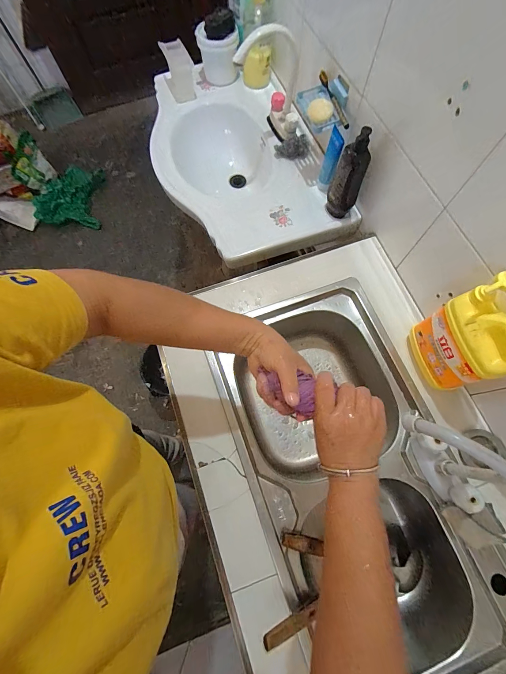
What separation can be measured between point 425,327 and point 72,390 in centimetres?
60.7

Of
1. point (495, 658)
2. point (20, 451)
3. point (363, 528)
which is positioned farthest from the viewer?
point (495, 658)

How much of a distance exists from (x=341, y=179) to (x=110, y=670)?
856 millimetres

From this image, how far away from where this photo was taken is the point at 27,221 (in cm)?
162.7

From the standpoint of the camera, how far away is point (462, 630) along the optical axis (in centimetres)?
51.5

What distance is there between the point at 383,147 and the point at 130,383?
127.0 cm

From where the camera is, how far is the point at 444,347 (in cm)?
53.5

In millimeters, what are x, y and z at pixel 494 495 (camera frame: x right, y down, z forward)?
(462, 303, 557)

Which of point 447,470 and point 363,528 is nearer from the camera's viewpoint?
point 363,528

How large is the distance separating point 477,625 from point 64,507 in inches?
27.40

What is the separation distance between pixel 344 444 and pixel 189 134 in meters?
1.080

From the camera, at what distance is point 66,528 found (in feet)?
0.693

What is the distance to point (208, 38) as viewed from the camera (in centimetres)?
87.7

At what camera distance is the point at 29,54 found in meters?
1.643

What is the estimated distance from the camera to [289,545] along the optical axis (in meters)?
0.520

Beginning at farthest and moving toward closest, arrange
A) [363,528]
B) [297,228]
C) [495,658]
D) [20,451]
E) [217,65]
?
[217,65] → [297,228] → [495,658] → [363,528] → [20,451]

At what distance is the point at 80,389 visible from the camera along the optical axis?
1.042 ft

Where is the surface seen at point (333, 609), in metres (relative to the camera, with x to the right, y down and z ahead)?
(0.071, 0.241, 0.257)

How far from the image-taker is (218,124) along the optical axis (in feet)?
3.115

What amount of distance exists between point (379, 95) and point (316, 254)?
1.113 ft

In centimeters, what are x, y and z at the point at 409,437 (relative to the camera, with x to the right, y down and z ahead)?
(31.3, 20.2, 58.6)

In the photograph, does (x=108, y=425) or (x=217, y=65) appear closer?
(x=108, y=425)

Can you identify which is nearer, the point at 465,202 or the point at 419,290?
the point at 465,202
